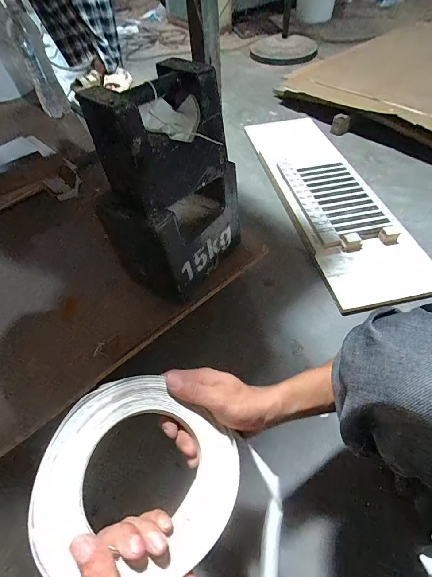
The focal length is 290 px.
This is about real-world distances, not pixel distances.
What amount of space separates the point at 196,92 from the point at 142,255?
26.7 centimetres

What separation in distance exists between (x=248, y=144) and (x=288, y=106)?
1.663ft

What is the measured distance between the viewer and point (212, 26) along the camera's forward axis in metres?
0.479

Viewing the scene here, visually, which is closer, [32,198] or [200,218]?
[200,218]

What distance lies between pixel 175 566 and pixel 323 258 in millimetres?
742

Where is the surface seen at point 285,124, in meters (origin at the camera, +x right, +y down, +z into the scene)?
(0.320, -0.747, 1.322)

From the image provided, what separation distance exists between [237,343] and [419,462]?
0.487 m

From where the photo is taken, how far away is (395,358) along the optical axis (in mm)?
200

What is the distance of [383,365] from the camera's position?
20.4 centimetres

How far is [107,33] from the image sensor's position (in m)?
1.486

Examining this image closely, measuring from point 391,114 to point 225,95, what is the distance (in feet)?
2.377

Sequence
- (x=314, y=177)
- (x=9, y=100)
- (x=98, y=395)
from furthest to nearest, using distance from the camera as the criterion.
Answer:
(x=9, y=100)
(x=314, y=177)
(x=98, y=395)

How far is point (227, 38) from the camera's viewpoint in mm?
2203

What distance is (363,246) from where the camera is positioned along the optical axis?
83.3cm

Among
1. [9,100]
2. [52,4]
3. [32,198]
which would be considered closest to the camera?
[32,198]

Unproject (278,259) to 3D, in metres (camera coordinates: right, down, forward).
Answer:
(0.180, -0.082, 0.822)

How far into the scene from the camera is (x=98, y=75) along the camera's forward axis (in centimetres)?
160.3

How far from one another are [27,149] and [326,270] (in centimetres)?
99.0

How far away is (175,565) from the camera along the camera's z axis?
0.242m

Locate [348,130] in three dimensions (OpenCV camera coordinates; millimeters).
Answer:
(613, -725, 1329)

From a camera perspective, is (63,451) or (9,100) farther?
(9,100)

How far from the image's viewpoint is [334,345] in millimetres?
671

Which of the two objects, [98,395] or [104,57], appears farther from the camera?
[104,57]
